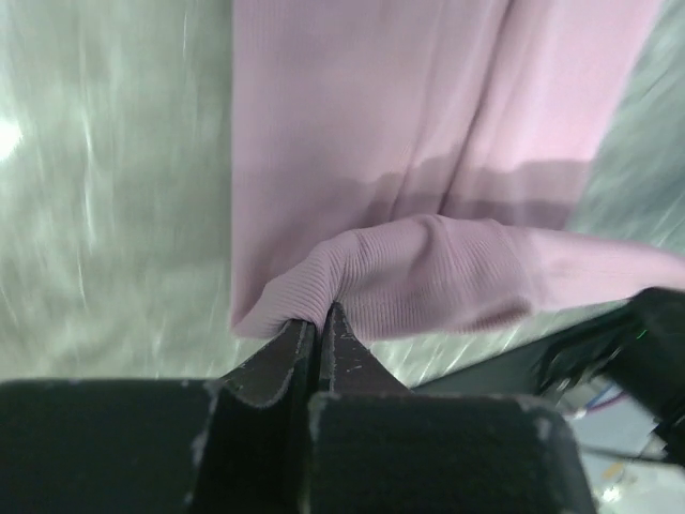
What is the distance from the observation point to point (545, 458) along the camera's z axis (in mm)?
30

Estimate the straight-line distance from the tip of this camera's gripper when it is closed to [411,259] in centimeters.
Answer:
3.8

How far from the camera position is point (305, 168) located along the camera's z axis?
0.166 meters

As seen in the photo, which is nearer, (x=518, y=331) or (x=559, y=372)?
(x=518, y=331)

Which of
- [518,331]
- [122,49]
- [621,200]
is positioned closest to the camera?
[122,49]

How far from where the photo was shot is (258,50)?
137 millimetres

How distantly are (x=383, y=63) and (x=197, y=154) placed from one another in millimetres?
77

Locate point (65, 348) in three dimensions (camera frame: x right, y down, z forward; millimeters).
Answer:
(-110, 36, 166)

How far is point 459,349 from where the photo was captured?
11.45 inches

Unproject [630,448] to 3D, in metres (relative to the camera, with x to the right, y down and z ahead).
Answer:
(0.425, 0.276, 0.608)

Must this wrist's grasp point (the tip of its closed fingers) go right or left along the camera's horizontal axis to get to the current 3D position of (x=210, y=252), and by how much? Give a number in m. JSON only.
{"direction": "left", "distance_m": 0.047}

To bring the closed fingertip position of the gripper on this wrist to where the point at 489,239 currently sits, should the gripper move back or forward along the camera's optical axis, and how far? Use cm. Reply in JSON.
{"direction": "forward", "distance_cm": 2.0}

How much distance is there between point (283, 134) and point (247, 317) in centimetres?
7.2

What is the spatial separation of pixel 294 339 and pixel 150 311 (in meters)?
0.097

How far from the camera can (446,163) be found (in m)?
0.196

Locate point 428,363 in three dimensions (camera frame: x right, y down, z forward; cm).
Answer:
(5.9, 7.0, 28.4)

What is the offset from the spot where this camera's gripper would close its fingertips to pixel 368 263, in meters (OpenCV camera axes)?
(0.016, -0.016, 0.003)

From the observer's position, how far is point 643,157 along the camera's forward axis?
0.262m

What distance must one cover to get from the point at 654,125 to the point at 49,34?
0.988ft

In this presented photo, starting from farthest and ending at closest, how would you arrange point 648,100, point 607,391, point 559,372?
point 607,391, point 559,372, point 648,100

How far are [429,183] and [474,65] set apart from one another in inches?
2.08

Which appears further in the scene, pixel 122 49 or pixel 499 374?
pixel 499 374

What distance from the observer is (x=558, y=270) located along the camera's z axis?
0.184 m

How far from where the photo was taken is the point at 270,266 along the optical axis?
18.0 cm

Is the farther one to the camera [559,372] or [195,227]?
[559,372]

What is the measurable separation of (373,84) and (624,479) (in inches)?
36.61

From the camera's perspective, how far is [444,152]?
0.192 meters
